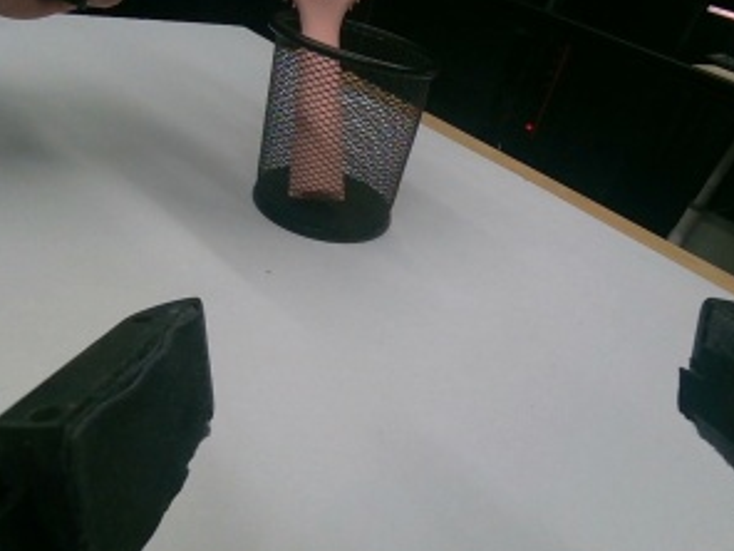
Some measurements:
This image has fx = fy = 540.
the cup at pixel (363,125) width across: 79mm.
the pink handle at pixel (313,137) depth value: 267mm.
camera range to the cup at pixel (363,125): 263mm.
